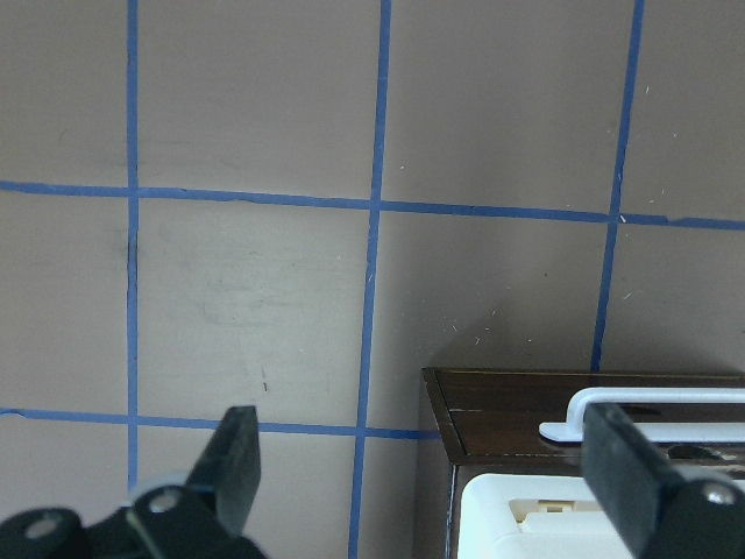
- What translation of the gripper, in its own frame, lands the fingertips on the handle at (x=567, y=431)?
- 122 mm right / 124 mm down / 228 mm forward
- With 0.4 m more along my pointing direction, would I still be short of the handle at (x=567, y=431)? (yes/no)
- No
